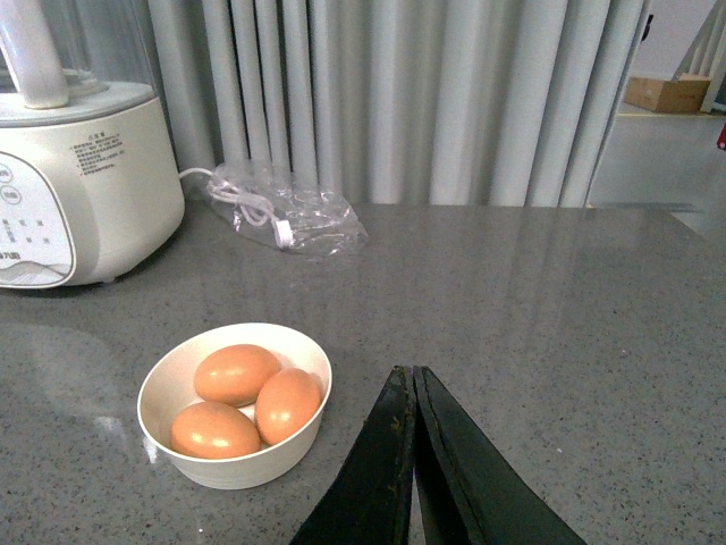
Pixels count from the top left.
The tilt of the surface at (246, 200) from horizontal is 41 degrees.
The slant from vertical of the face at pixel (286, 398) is 76 degrees.
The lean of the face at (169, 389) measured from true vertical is 20 degrees.
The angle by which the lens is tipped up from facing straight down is 60 degrees.
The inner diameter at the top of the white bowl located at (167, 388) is 11.0 cm.
